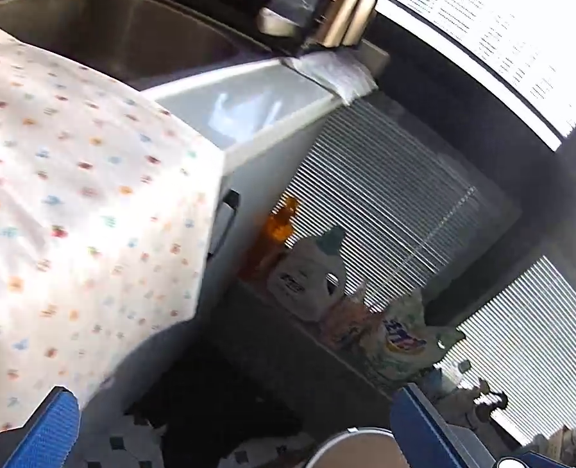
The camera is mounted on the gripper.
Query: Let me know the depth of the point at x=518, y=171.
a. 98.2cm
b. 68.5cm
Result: b.
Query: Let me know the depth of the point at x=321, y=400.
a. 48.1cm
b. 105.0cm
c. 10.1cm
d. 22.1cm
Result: b.
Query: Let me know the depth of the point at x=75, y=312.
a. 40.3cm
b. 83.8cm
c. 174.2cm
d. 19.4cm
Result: d.
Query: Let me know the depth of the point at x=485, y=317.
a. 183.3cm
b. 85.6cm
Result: b.
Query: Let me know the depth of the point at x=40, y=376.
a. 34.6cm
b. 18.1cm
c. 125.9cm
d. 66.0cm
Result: b.
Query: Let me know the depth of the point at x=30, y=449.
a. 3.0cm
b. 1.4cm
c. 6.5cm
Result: c.
